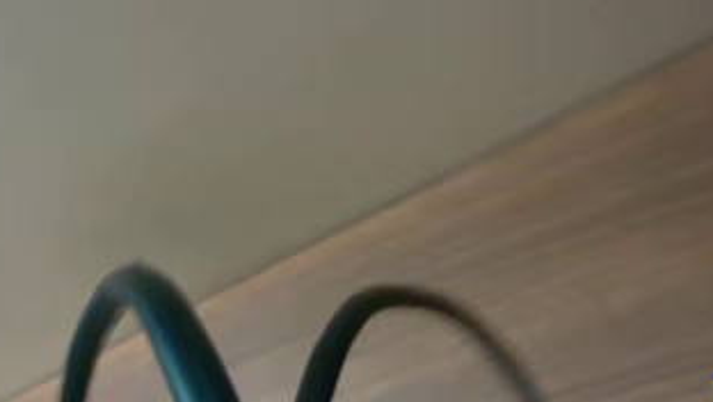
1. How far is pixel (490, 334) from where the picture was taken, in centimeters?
52.7 cm.
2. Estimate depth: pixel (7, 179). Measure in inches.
23.7 in.
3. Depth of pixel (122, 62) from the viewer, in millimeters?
540 mm.
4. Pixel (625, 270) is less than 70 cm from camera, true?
Yes.
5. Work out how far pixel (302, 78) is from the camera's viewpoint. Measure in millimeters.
567 mm.
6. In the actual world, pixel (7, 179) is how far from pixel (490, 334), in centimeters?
41.0 cm.
